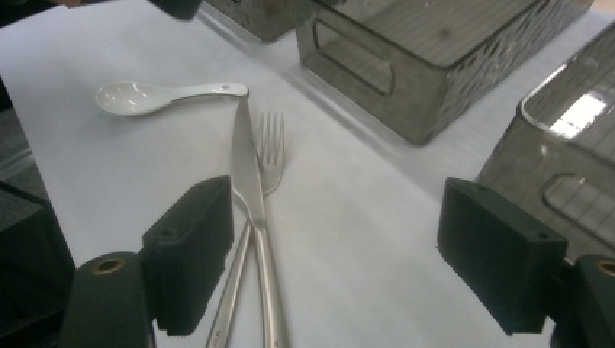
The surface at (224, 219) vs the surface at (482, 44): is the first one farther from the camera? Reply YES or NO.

NO

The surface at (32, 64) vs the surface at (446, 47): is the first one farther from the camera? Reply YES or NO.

YES

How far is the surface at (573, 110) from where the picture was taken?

24 centimetres

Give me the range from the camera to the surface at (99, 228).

23 centimetres

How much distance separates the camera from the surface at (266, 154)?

25 centimetres

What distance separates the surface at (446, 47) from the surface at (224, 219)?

29 centimetres

